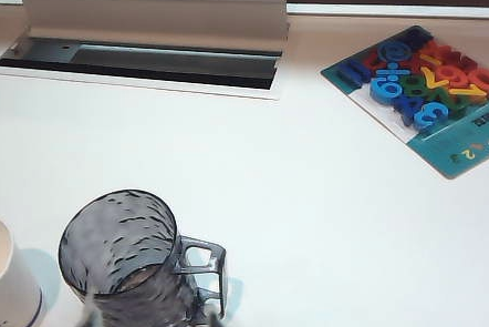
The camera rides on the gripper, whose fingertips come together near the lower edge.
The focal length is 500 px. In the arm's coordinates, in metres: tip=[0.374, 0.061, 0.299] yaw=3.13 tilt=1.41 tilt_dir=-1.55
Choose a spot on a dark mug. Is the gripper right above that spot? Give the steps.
Dark mug: at (131, 269)
Going straight down, the gripper lands: below the image
Offset right in the image ≈ -0.093 m
Offset up in the image ≈ 0.177 m
Image right, in the arm's axes = (cos(yaw), sin(yaw)) = (cos(3.13), sin(3.13)) = (-1.000, 0.012)
Image up, in the arm's axes = (-sin(yaw), cos(yaw)) = (-0.012, -1.000)
Move = offset right × image right + offset up × image up = -0.093 × (-1.000, 0.012) + 0.177 × (-0.012, -1.000) = (0.091, -0.178) m
New position = tip + move = (0.374, 0.061) + (0.091, -0.178) = (0.465, -0.117) m
Length of the move = √(0.091² + (-0.178)²) = 0.200 m
Lined up (within 0.02 m)? 0.200 ≥ 0.02, so no
